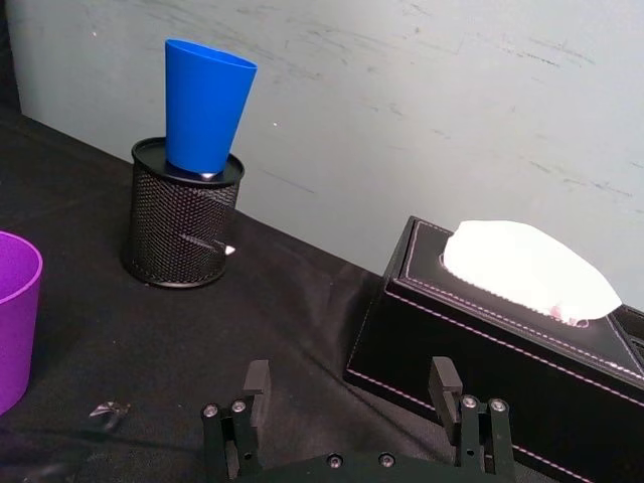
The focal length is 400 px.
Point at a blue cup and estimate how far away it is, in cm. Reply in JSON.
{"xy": [205, 105], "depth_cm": 26.2}
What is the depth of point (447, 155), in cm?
61.1
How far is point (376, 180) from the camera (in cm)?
66.5
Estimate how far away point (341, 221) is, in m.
0.716
